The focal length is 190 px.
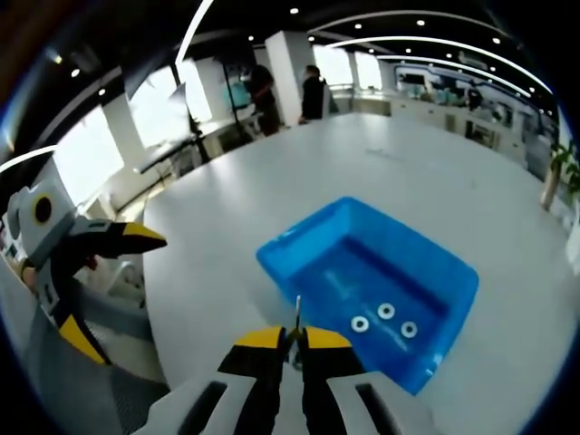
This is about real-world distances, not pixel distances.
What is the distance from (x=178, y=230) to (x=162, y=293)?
0.15 m

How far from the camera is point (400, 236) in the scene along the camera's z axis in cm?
16.5

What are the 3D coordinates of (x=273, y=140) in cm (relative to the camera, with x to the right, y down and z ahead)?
(-7.0, -34.4, 66.4)

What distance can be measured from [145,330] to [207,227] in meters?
0.20

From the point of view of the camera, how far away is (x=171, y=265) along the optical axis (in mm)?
257

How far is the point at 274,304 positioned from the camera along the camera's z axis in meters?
0.19

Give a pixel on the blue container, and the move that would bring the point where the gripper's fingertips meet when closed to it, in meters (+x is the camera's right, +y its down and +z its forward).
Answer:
(362, 266), offset (0.073, -0.024, 0.070)

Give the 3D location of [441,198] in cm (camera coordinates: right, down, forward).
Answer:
(26.2, -5.8, 25.7)

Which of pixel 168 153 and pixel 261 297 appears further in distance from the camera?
pixel 168 153

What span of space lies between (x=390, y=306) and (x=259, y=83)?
2262 mm

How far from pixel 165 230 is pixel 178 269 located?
14.5 cm

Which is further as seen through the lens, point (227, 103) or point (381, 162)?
point (227, 103)

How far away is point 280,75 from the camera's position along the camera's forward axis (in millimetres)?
2974

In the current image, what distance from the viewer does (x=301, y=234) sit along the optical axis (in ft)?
0.62

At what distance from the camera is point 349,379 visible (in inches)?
1.99

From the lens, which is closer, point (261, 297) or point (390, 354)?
point (390, 354)

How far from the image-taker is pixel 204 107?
119.02 inches

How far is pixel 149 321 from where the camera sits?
18.7 centimetres
